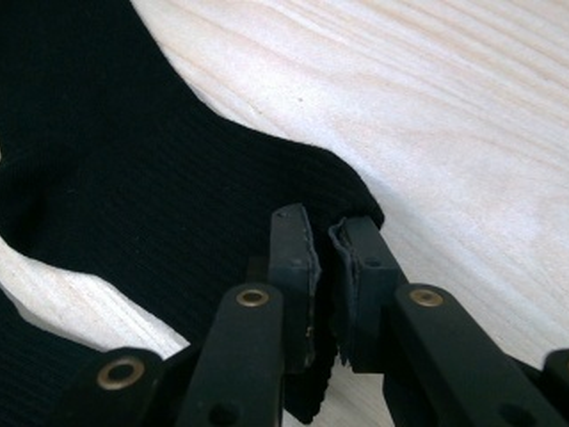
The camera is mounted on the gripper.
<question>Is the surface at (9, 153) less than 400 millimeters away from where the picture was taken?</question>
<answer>Yes.</answer>
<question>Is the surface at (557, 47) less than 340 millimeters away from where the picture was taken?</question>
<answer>Yes.</answer>
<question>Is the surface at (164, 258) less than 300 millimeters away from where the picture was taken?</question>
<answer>Yes.</answer>
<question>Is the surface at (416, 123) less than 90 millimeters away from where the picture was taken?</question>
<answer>No.</answer>
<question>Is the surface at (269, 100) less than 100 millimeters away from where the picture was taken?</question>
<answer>No.</answer>
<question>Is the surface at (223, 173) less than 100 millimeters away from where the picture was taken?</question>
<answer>No.</answer>
